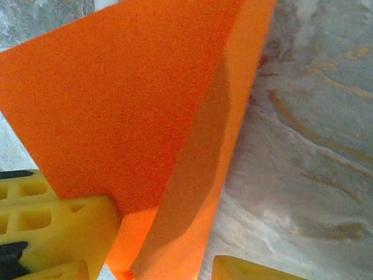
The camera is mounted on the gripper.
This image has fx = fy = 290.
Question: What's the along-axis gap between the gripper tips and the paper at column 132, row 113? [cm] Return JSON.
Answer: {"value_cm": 2.0}

